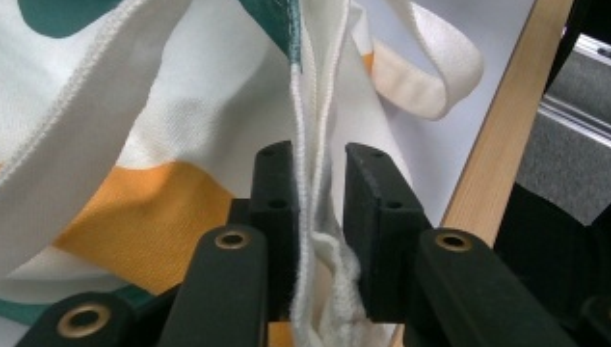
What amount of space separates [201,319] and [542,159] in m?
1.288

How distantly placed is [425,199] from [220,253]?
16.7 centimetres

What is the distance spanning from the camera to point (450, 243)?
0.078 meters

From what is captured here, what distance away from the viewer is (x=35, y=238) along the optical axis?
8.9cm

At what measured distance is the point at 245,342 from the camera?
0.173 ft

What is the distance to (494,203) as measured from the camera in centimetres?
24.1

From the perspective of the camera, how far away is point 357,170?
0.099 m

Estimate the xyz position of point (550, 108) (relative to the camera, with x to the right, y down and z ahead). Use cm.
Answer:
(73.4, -19.3, 128.4)

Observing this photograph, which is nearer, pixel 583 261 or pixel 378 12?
pixel 378 12

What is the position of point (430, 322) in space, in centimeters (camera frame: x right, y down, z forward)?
(2.2, 2.6, 7.3)

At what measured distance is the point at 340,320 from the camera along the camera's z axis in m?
0.085

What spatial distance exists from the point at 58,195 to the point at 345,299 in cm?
6.4

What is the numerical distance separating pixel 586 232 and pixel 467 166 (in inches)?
7.46

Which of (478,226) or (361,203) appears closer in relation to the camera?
(361,203)

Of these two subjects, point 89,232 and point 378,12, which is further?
point 378,12

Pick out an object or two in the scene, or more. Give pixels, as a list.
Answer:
- bag (122,132)

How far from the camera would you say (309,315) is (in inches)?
3.38

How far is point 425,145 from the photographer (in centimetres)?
23.9
